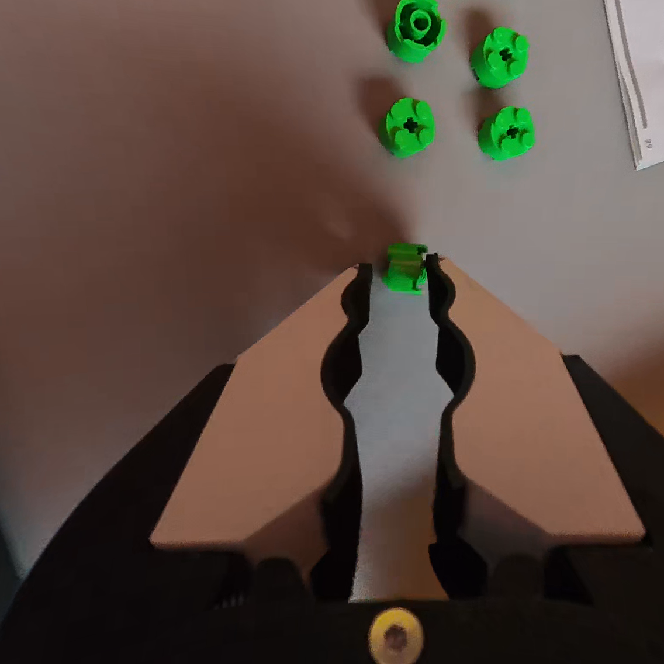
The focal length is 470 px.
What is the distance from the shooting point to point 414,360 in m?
0.164

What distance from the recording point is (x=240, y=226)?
0.147 metres

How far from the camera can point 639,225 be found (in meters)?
0.169

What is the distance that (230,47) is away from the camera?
13.8cm

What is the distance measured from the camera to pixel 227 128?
0.466ft

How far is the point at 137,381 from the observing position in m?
0.151

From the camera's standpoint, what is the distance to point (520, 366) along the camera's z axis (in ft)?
0.293

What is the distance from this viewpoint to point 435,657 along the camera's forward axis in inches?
1.94

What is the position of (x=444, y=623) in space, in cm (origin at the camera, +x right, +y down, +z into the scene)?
(1.3, 3.2, 5.2)

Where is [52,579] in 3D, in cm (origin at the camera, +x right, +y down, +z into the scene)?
(-3.4, 3.1, 6.7)

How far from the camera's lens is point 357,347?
0.355 ft

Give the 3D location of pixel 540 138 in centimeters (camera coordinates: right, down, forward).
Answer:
(7.6, -7.0, 15.7)
